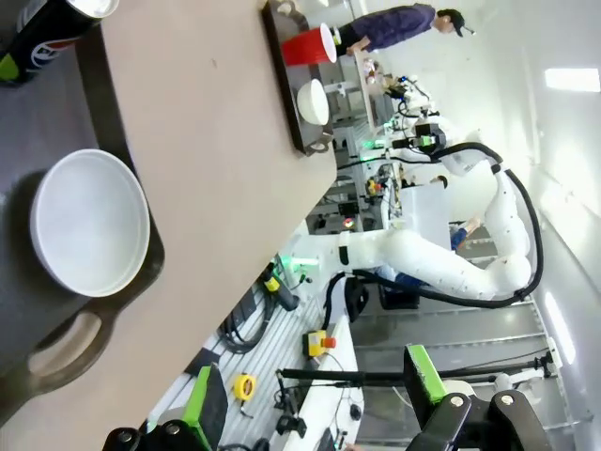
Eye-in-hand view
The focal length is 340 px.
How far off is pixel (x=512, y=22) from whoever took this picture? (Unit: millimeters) 3394 millimeters
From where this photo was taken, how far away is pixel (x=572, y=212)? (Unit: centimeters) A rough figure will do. 300 centimeters
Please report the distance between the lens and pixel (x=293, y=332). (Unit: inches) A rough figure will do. 40 inches
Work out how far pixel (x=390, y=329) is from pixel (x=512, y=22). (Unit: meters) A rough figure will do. 4.46 meters
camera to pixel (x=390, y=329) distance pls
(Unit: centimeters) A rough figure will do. 339 centimeters
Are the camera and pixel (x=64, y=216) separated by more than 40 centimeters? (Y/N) N
